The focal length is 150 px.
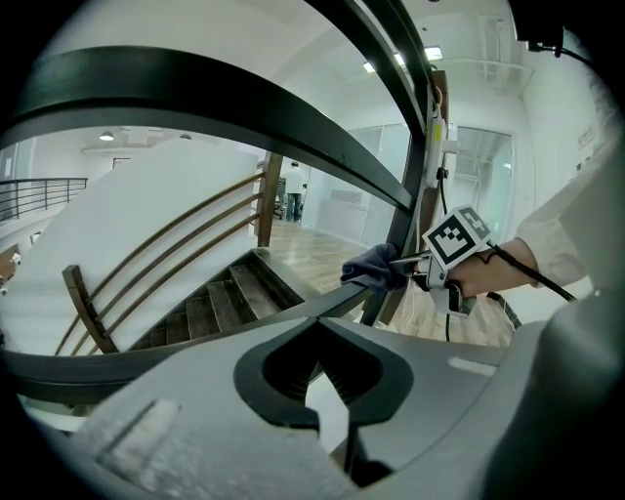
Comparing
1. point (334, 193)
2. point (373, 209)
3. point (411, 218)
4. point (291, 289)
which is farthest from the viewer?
point (334, 193)

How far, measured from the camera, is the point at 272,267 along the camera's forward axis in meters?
1.18

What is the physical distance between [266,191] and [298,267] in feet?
2.62

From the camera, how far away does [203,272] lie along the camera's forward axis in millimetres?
1228

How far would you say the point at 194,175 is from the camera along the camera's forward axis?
0.98 m

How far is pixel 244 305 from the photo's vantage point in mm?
1052

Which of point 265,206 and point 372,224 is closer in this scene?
point 265,206

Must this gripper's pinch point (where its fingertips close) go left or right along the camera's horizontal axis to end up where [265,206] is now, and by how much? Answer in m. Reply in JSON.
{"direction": "left", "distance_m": 0.518}

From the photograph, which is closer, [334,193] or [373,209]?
[373,209]

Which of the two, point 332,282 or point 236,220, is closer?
point 332,282

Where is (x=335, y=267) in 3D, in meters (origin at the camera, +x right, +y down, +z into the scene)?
(0.197, 0.213, 1.480)

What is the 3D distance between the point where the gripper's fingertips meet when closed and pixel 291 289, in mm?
881

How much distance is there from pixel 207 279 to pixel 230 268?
288mm

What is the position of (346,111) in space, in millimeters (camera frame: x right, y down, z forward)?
(680, -3030, 2635)

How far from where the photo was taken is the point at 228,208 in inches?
49.44

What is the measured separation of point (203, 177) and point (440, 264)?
1.56 metres

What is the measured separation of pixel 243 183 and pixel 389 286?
4.720 feet

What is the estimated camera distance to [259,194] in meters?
1.39

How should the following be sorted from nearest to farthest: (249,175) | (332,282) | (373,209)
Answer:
(332,282)
(249,175)
(373,209)

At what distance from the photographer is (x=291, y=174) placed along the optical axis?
364.4 cm

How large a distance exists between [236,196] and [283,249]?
29.50 inches

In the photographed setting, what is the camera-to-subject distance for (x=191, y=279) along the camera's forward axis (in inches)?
45.82

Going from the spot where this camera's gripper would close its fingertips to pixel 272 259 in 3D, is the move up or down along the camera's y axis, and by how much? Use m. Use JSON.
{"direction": "down", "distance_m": 0.069}

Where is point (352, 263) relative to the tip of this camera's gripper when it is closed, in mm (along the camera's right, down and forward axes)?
(65, -19, 183)

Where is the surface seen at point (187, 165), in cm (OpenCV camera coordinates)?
(-105.9, -66.8, 91.2)

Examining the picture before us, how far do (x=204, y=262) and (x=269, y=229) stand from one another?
28.62 inches

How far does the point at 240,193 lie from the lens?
1.29 metres
